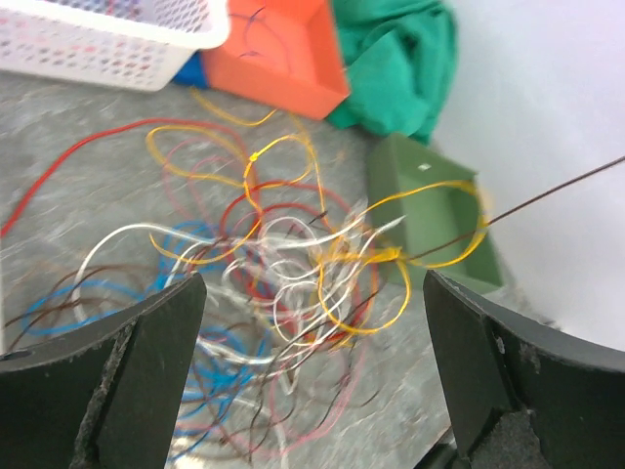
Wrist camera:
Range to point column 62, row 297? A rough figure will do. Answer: 28 cm from the camera.
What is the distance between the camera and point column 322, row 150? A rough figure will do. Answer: I'd say 53 cm.
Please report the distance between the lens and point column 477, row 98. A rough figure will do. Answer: Looks like 69 cm.
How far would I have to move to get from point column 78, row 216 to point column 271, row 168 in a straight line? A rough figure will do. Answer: Best guess: 21 cm.
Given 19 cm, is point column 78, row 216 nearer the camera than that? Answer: No
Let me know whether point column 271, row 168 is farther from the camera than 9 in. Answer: Yes
